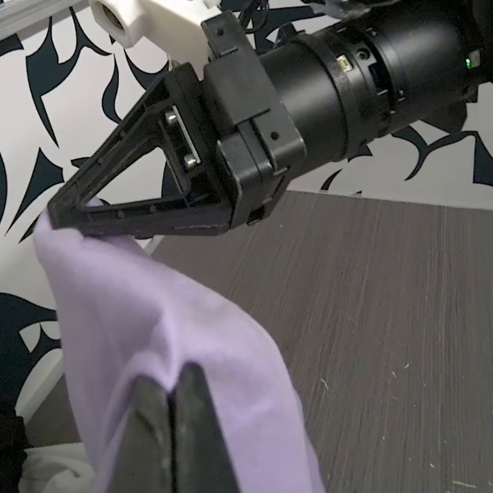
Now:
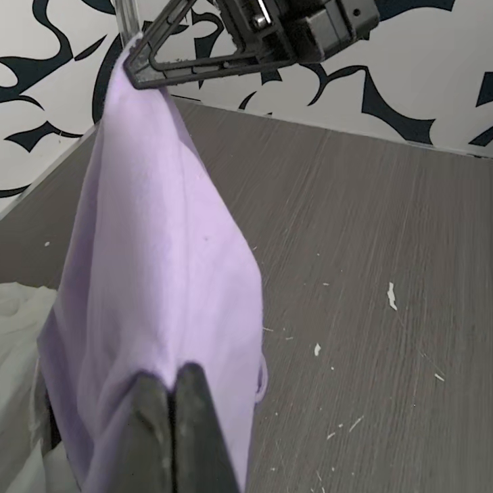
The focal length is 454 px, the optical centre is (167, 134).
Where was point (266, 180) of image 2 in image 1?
[390, 274]
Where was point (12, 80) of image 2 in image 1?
hidden
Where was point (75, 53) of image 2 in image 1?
hidden
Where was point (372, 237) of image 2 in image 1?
out of view
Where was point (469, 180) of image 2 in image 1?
out of view
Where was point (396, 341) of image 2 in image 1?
out of view
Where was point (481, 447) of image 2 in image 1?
out of view
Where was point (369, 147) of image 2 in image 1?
out of view
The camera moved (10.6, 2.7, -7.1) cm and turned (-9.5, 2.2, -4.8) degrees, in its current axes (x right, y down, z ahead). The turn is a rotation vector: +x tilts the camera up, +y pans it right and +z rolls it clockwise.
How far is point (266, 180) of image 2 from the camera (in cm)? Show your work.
In image 1: (390, 274)
Lens distortion: small, but non-square pixels can throw off triangulation
Depth by eye ≈ 70.1 cm
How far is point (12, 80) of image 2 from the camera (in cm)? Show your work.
In image 1: hidden, so can't triangulate
Depth by eye ≈ 75.0 cm
